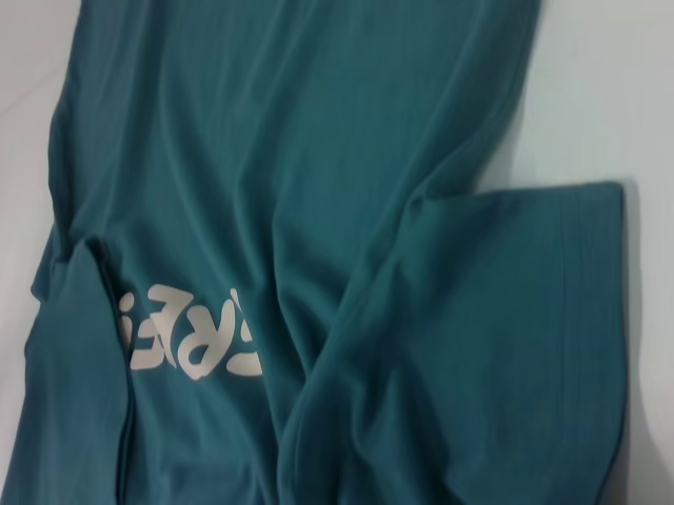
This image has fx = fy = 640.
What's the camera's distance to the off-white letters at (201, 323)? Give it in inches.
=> 14.5 inches
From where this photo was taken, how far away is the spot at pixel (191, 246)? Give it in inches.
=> 15.8 inches
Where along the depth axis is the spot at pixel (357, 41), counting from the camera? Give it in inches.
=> 13.0 inches
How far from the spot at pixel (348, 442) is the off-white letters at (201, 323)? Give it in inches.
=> 5.4 inches
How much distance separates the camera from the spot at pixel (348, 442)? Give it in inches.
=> 10.4 inches
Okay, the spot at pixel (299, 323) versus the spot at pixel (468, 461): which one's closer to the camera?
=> The spot at pixel (468, 461)
